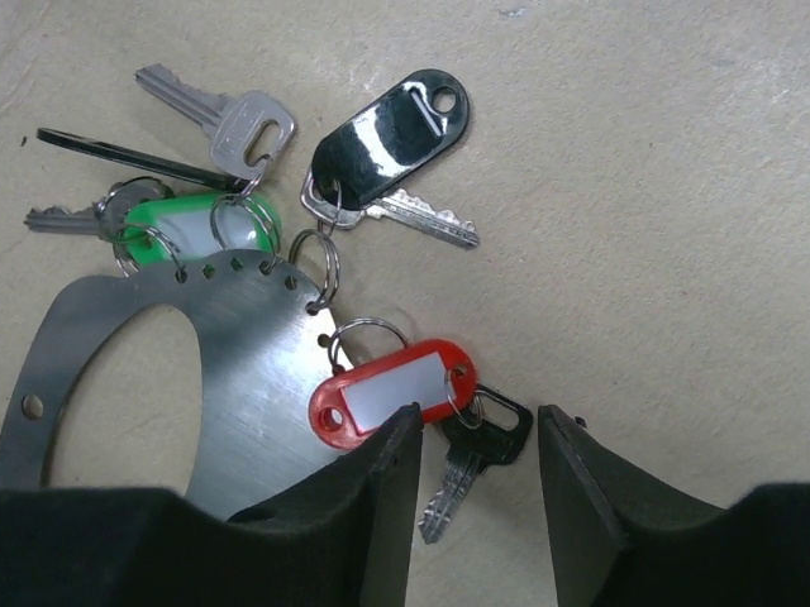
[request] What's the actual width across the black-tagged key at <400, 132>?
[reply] 0.021 m.
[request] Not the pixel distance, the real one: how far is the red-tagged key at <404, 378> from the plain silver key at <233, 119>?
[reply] 0.090 m.
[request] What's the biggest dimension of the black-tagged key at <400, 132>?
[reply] 0.050 m.
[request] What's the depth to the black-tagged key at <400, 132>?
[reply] 0.149 m.
